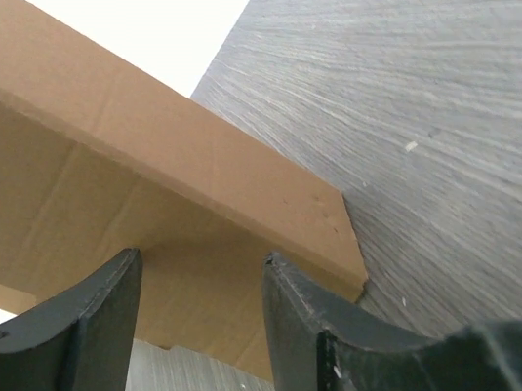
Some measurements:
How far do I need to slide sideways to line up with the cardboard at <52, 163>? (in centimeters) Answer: 4.4 cm left
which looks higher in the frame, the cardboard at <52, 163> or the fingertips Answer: the cardboard at <52, 163>
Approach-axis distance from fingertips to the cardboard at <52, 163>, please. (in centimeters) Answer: around 1.1 cm
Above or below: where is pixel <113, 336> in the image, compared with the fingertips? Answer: below
